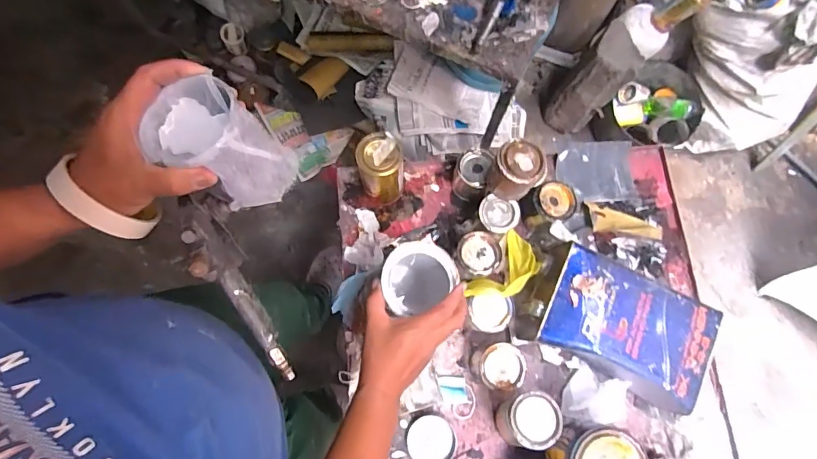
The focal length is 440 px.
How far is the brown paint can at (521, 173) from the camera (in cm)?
69.6
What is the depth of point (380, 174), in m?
0.696
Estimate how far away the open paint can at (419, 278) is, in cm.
62.4
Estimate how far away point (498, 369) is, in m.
0.671
